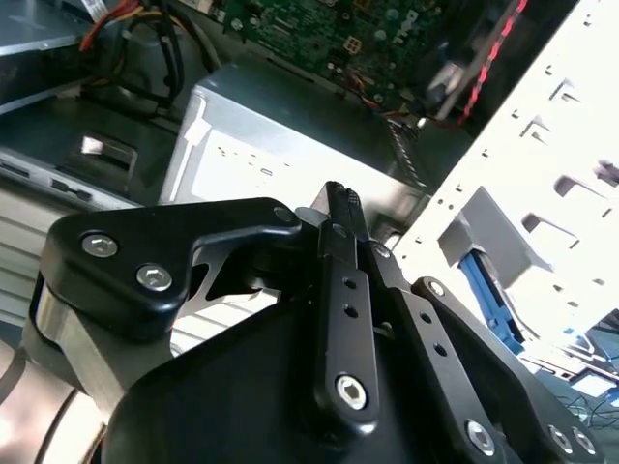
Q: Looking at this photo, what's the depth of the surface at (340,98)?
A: approx. 33.1 centimetres
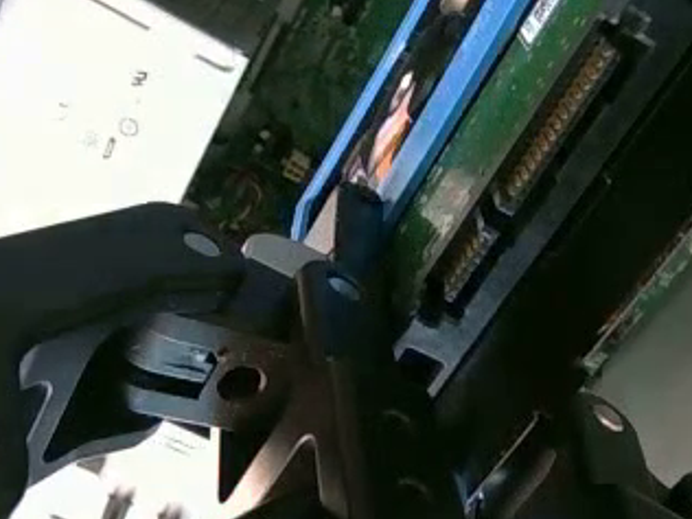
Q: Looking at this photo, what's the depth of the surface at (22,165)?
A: approx. 30.4 centimetres
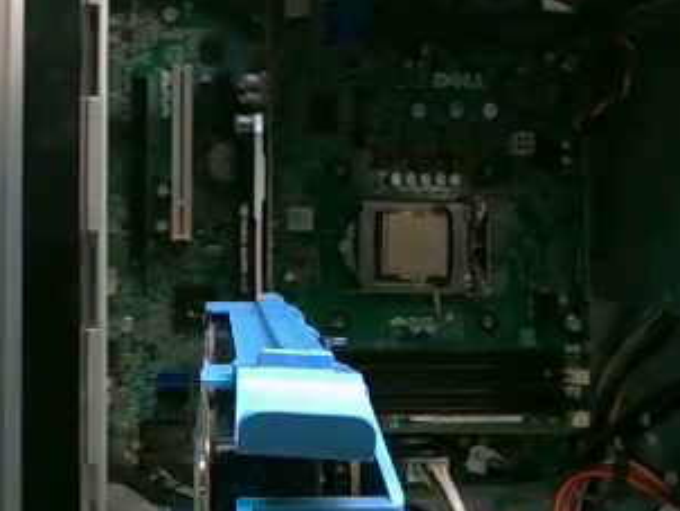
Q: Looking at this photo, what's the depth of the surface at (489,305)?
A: approx. 46.1 centimetres
